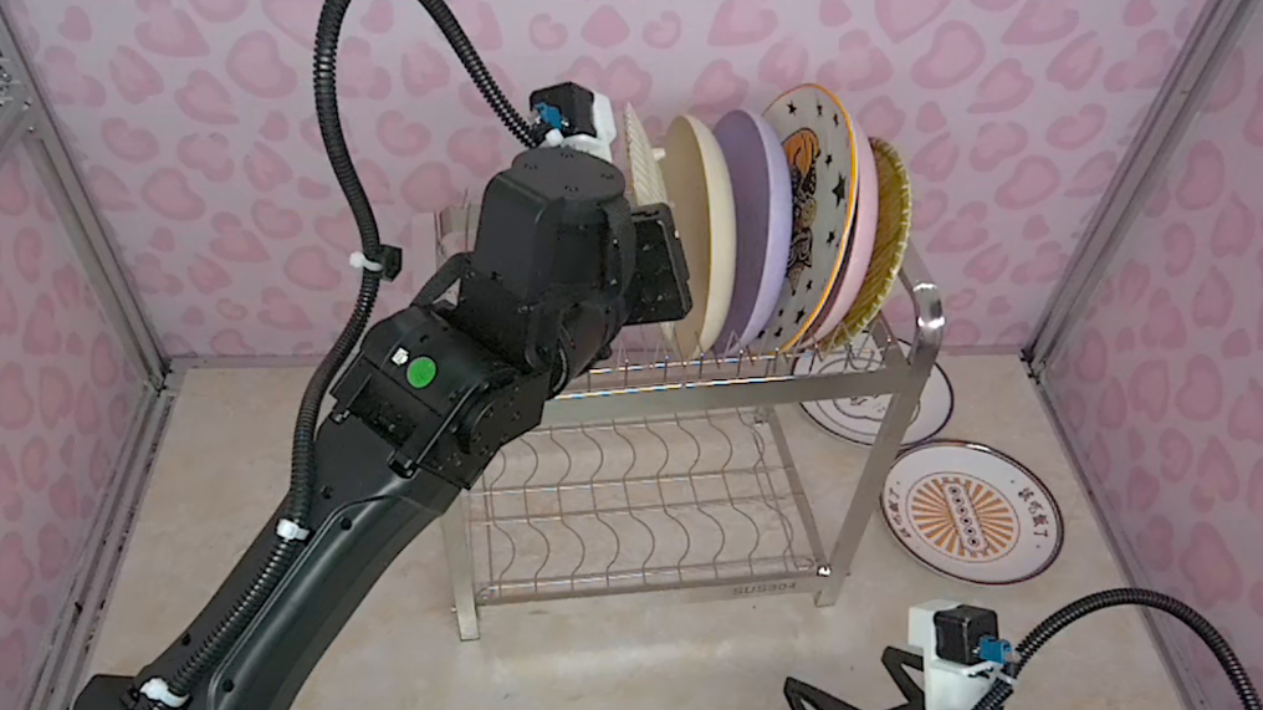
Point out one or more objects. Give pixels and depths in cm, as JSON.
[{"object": "pink bear plate", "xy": [867, 240], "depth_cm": 67.7}, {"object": "yellow woven plate", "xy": [901, 190], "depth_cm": 70.1}, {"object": "white star cartoon plate", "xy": [816, 118], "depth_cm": 72.9}]
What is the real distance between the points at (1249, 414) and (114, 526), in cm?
122.8
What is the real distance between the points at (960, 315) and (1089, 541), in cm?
33.1
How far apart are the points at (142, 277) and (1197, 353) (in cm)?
121.8
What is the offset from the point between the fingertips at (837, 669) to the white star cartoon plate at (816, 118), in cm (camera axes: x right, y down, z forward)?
-0.9, -42.5, 2.5
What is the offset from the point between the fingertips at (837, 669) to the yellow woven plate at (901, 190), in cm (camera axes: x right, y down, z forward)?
4.8, -36.1, -0.3
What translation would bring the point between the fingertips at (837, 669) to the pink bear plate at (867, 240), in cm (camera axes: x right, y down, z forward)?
1.3, -31.9, -2.7
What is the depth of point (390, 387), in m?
0.445
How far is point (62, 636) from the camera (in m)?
1.030
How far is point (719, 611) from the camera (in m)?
0.991
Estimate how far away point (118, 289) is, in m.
1.148
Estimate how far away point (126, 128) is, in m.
1.005
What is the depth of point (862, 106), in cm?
100.2
